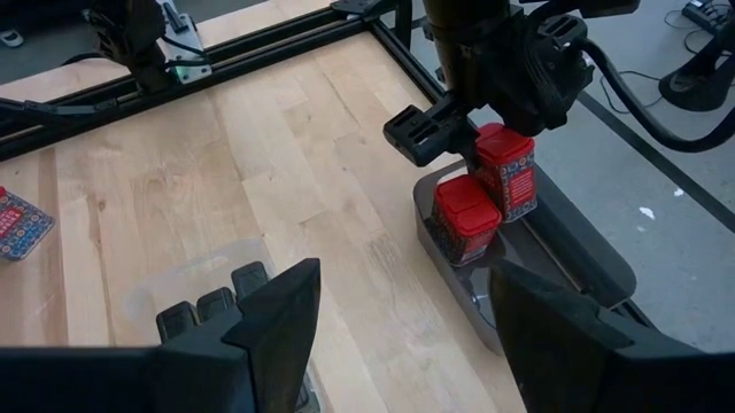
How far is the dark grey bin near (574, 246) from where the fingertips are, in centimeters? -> Something like 35.6 centimetres.
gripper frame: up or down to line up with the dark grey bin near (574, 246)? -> Go down.
